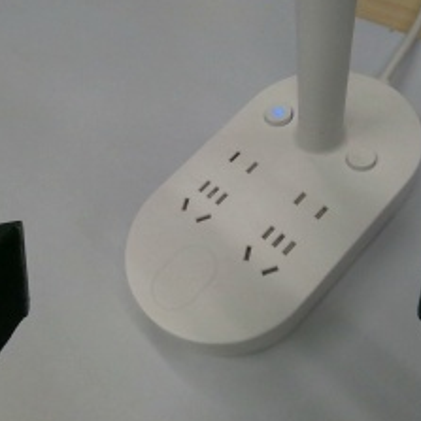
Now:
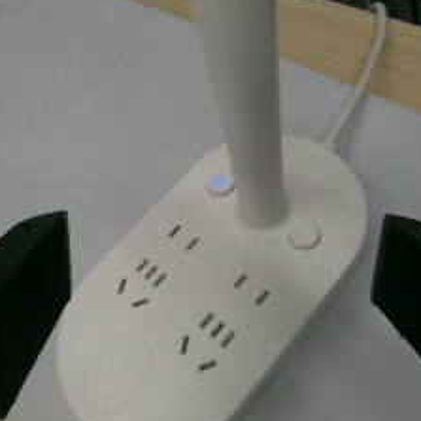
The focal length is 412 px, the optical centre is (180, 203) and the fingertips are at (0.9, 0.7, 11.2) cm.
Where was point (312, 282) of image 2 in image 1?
[370, 198]
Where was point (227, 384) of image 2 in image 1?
[288, 286]
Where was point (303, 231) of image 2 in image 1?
[360, 154]
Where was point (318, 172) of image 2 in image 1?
[374, 104]
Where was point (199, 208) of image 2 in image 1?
[258, 136]
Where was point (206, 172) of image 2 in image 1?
[264, 105]
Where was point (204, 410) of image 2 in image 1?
[266, 309]
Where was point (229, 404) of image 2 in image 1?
[290, 304]
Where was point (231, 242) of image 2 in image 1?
[290, 165]
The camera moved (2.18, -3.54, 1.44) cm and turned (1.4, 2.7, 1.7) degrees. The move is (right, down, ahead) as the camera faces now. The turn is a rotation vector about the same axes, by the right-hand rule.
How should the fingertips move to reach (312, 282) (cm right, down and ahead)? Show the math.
Match in image 1: (370, 198)
Lens distortion: small
With the camera's turn undone = (370, 198) rotated by (-1.4, -2.7, -1.7) degrees = (347, 203)
Disparity in y = 203 - 282 = -79 px
Pixels from centre = 203 - 203 = 0 px
Depth = (focal length * move down - pixels from centre * move ahead) / disparity = (412 * (-3.54) - 0 * 1.44) / (-79) = (-1458.48 - 0) / (-79) = -1458.48 / (-79) = 18.5 cm
Right of the camera = (x - centre x) * depth / focal length = (312 - 180) * 18.5 / 412 = 5.9 cm
Down from the camera = (y - centre y) * depth / focal length = (282 - 203) * 18.5 / 412 = 3.5 cm
Offset = (right, down, depth) - fingertips = (5.9, 3.5, 18.5) - (0.9, 0.7, 11.2) = (5.0, 2.8, 7.3) cm
Would the fingertips close on that exact spot? no
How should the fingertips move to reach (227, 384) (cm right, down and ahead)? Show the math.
Match in image 1: (288, 286)
Lens distortion: small
With the camera's turn undone = (288, 286) rotated by (-1.4, -2.7, -1.7) degrees = (271, 293)
Disparity in y = 293 - 384 = -91 px
Pixels from centre = 293 - 203 = 90 px
Depth = (focal length * move down - pixels from centre * move ahead) / disparity = (412 * (-3.54) - 90 * 1.44) / (-91) = (-1458.48 - 129.6) / (-91) = -1588.08 / (-91) = 17.5 cm
Right of the camera = (x - centre x) * depth / focal length = (227 - 180) * 17.5 / 412 = 2.0 cm
Down from the camera = (y - centre y) * depth / focal length = (384 - 203) * 17.5 / 412 = 7.7 cm
Offset = (right, down, depth) - fingertips = (2.0, 7.7, 17.5) - (0.9, 0.7, 11.2) = (1.1, 7.0, 6.3) cm
Would the fingertips close on that exact spot? no
